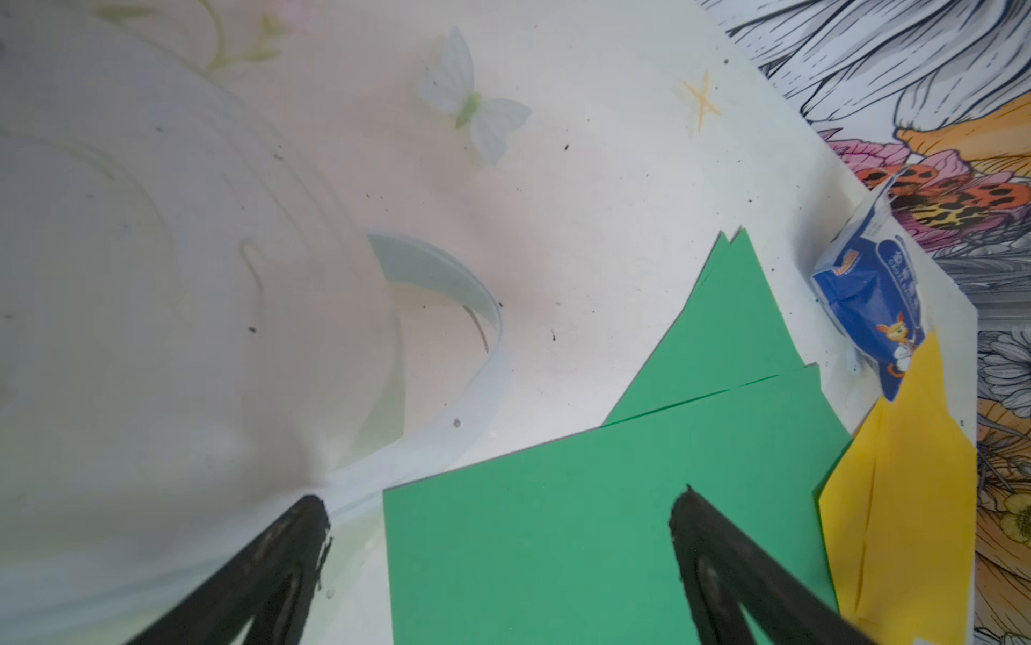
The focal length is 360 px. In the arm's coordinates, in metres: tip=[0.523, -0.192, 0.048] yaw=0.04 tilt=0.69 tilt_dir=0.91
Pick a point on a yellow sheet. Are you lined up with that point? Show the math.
Yellow sheet: at (904, 501)
Going straight down, the gripper lands at: (457, 470)
Offset right in the image ~ 0.416 m
Offset up in the image ~ -0.100 m
Image right, in the arm's axes = (cos(yaw), sin(yaw)) = (cos(0.04), sin(0.04)) = (0.999, 0.040)
Image up, in the arm's axes = (-sin(yaw), cos(yaw)) = (-0.040, 0.999)
Move = offset right * image right + offset up * image up = 0.416 * (0.999, 0.040) + (-0.100) * (-0.040, 0.999) = (0.420, -0.083) m
Target = tip + move = (0.523, -0.192) + (0.420, -0.083) = (0.943, -0.275) m
Length of the move = sqrt(0.420**2 + (-0.083)**2) = 0.428 m
Lined up (within 0.02 m)? 0.428 >= 0.02, so no
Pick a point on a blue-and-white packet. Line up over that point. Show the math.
Blue-and-white packet: at (871, 301)
Going straight down, the gripper lands at: (457, 470)
Offset right in the image ~ 0.286 m
Offset up in the image ~ 0.061 m
Image right, in the arm's axes = (cos(yaw), sin(yaw)) = (cos(0.04), sin(0.04)) = (0.999, 0.040)
Image up, in the arm's axes = (-sin(yaw), cos(yaw)) = (-0.040, 0.999)
Move = offset right * image right + offset up * image up = 0.286 * (0.999, 0.040) + 0.061 * (-0.040, 0.999) = (0.283, 0.072) m
Target = tip + move = (0.523, -0.192) + (0.283, 0.072) = (0.806, -0.120) m
Length of the move = sqrt(0.283**2 + 0.072**2) = 0.292 m
Already lined up (within 0.02 m)? 0.292 >= 0.02, so no
